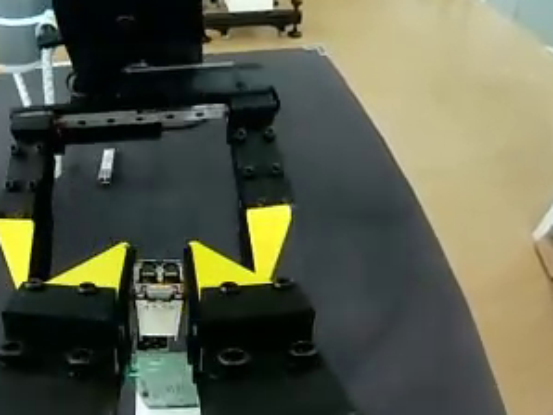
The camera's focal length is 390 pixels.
### What's the camera depth reading for the surface at (318, 39)?
2323 mm

### What's the camera depth reading for the surface at (437, 371)?
310 mm

### What's the camera depth reading for the surface at (392, 76)?
2081 mm

### What's the camera depth reading for the surface at (258, 293)?
101 mm

### What's the camera depth reading for the surface at (45, 312)?
78 mm

